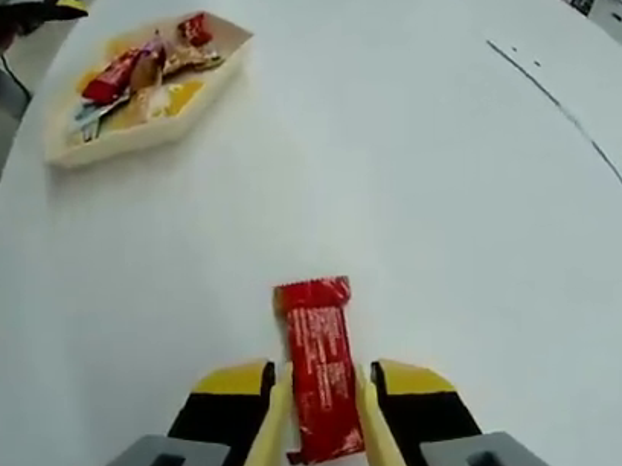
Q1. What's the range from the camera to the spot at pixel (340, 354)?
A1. 5.5 inches

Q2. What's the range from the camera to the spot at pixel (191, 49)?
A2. 9.7 inches

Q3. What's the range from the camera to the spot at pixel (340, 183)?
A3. 7.6 inches

